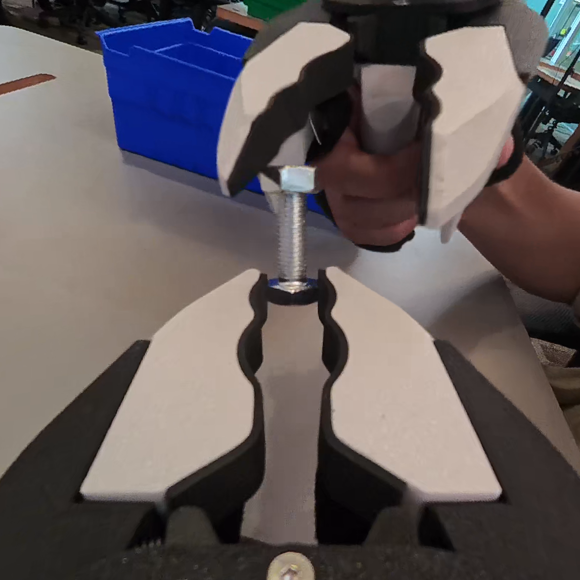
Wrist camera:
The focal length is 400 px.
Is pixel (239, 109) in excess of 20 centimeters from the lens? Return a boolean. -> False
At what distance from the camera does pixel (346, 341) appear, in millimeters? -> About 93 millimeters.
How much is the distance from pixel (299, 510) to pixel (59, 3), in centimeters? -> About 447.0 centimeters.
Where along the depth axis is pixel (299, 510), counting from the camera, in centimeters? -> About 18.8 centimeters.
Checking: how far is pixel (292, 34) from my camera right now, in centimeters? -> About 15.4 centimeters.
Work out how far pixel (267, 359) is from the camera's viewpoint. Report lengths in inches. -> About 10.0 inches.
